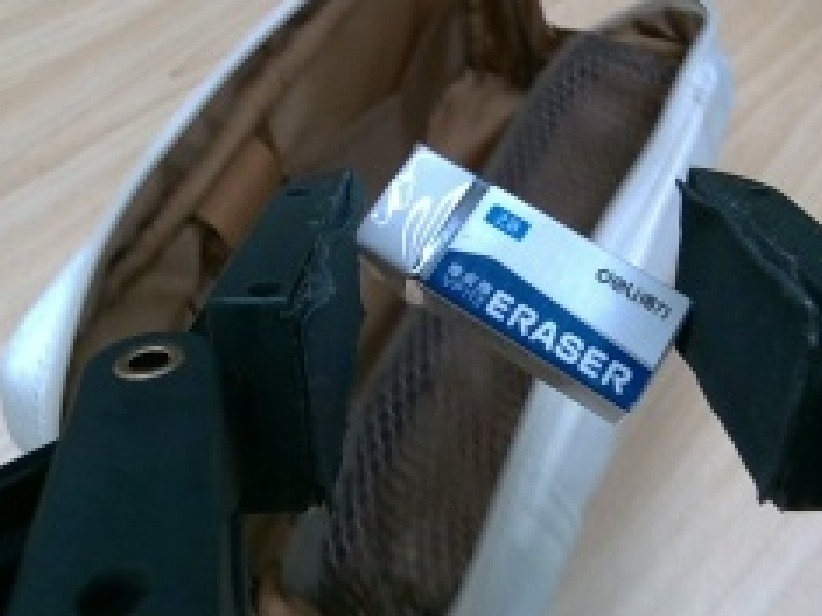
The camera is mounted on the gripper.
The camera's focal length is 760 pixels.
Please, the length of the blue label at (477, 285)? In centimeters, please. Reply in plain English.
The longest measurement of the blue label at (477, 285) is around 2.7 cm.

